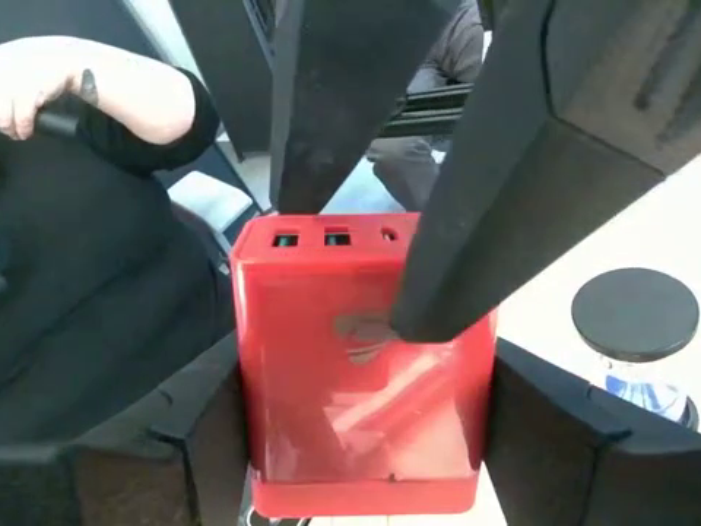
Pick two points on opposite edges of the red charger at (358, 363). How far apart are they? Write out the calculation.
Real size ~ 4.5 cm
Endpoints: (240, 367), (492, 360)
Apparent size = sqrt((492 - 240)**2 + (367 - 360)**2) = 252 px
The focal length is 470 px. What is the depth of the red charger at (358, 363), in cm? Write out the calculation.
Distance from the camera = focal length * real size / apparent size = 470 * 4.5 / 252 = 8.4 cm
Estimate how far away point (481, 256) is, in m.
0.06
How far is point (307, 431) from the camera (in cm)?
9.0
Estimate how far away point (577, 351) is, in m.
0.30
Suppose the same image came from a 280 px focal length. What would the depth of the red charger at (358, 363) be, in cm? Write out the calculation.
Distance from the camera = focal length * real size / apparent size = 280 * 4.5 / 252 = 5.0 cm
